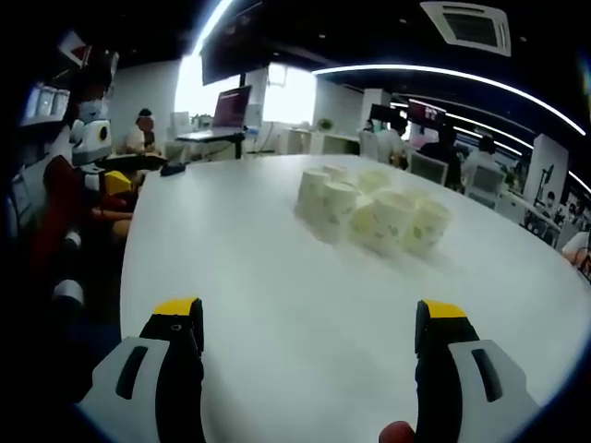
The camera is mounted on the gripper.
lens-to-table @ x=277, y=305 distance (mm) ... 184
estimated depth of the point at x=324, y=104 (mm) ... 5030
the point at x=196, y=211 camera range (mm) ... 336
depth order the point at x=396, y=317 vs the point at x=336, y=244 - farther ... point at x=336, y=244
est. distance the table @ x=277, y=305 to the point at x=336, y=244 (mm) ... 144
